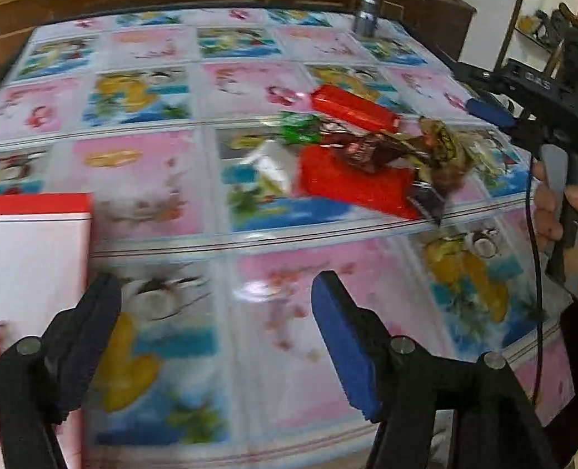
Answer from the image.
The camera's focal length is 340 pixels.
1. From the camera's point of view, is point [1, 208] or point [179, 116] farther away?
point [179, 116]
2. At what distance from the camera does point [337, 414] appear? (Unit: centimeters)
approx. 19.1 cm
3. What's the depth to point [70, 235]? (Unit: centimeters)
approx. 21.9 cm
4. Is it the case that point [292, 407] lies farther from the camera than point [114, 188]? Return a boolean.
false
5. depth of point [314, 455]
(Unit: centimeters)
approx. 17.3 cm
